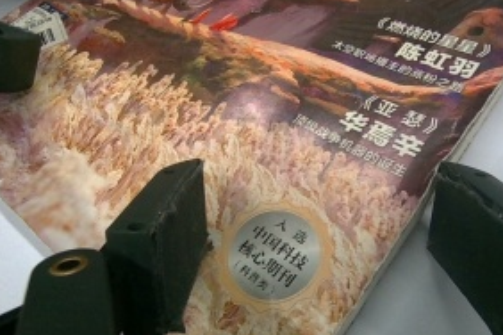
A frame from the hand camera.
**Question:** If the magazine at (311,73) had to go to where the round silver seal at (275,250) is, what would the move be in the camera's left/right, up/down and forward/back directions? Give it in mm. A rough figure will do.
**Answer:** left by 11 / down by 52 / back by 29

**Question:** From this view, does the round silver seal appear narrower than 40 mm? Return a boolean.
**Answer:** true

